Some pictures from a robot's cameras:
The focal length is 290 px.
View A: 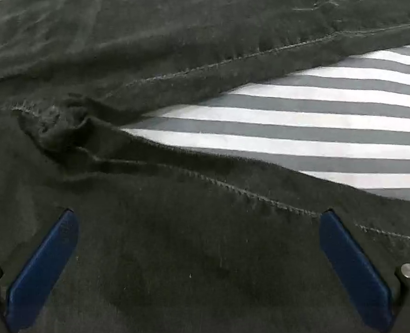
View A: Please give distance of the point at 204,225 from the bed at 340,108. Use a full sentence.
The bed at 340,108 lies at a distance from the point at 204,225 of about 102 mm.
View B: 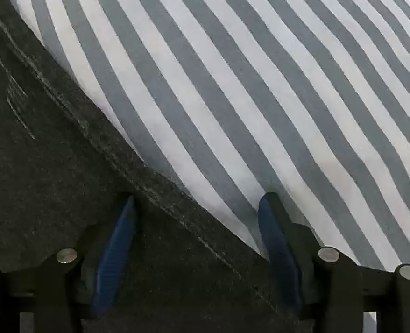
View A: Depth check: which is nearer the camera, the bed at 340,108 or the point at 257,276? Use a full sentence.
Looking at the bed at 340,108 and the point at 257,276, what sits nearer the lens is the point at 257,276.
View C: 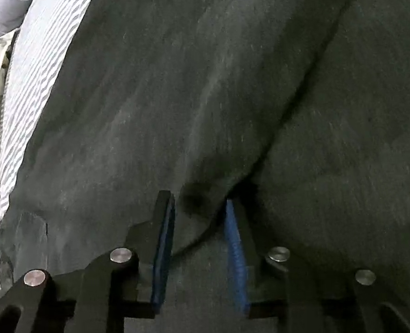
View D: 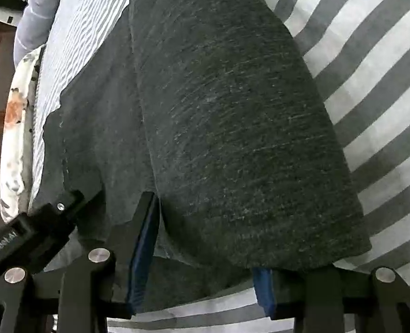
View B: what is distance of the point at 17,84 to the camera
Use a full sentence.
Looking through the camera, the point at 17,84 is about 113 mm away.
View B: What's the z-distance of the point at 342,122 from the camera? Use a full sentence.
The distance from the camera to the point at 342,122 is 103 mm.
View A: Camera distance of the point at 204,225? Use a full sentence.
Looking through the camera, the point at 204,225 is about 140 mm away.
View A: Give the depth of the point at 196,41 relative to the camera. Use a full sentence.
The camera sees the point at 196,41 at a depth of 176 mm.
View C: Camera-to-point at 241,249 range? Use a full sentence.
The distance from the camera to the point at 241,249 is 89 mm.
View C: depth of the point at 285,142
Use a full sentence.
Measured from the camera, the point at 285,142 is 114 mm away.
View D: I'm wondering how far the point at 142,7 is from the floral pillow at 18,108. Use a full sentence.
Taking depth into account, the floral pillow at 18,108 and the point at 142,7 are 902 mm apart.
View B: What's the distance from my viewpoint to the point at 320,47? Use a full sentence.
The camera is separated from the point at 320,47 by 106 mm.
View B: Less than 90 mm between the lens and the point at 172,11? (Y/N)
N.
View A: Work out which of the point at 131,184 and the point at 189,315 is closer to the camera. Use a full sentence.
Between the point at 131,184 and the point at 189,315, the one more in the foreground is the point at 189,315.
